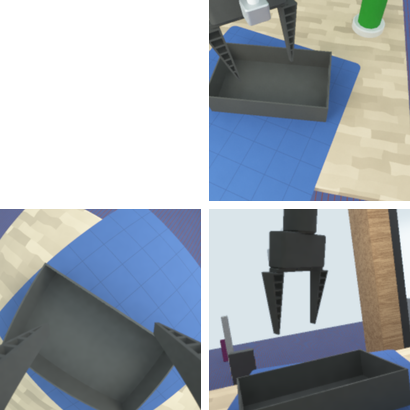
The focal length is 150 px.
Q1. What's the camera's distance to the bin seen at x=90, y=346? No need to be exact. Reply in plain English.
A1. 25 cm, roughly.

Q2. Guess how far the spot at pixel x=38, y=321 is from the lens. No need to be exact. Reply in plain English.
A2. Roughly 26 cm.

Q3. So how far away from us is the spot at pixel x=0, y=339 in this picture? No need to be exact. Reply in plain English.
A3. Looks like 26 cm.

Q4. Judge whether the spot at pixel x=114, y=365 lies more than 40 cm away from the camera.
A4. no

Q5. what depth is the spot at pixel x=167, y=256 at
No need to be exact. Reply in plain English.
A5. 25 cm or so.

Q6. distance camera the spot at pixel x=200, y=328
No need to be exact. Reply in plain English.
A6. Roughly 25 cm.

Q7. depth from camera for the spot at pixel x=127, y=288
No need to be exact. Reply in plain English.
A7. It's 25 cm away.

